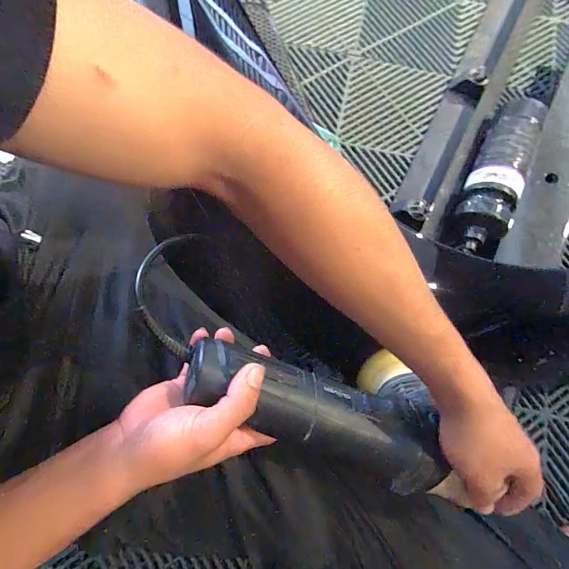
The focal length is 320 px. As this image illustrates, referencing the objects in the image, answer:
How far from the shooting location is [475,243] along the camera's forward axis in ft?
1.533

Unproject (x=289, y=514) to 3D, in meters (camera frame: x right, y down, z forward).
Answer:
(0.008, 0.336, 0.461)

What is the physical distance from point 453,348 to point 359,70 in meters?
0.590

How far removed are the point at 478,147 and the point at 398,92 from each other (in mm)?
186

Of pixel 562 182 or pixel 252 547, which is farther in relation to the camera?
pixel 562 182

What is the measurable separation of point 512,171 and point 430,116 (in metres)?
0.188

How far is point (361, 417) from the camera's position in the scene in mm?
259

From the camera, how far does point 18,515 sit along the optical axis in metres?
0.218

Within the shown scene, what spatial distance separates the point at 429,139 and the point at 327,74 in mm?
224

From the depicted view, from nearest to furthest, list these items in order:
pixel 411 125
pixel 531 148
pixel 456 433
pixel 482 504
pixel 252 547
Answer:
pixel 456 433, pixel 482 504, pixel 252 547, pixel 531 148, pixel 411 125

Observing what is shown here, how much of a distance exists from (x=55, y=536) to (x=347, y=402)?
22.5cm

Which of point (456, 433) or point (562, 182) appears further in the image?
point (562, 182)

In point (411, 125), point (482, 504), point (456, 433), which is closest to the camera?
point (456, 433)

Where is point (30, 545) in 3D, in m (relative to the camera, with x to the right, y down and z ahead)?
(-0.170, 0.175, 0.211)

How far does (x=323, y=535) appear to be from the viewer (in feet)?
1.452

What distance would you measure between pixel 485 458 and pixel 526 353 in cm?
34.5

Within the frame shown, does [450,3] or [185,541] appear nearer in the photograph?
[185,541]

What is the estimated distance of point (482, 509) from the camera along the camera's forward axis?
26.5 cm

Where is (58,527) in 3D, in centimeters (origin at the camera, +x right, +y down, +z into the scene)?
(-15.2, 16.4, 21.2)

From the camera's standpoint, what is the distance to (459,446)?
23.7 cm

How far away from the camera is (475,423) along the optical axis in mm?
224

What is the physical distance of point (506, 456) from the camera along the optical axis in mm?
226

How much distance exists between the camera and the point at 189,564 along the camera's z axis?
16.20 inches
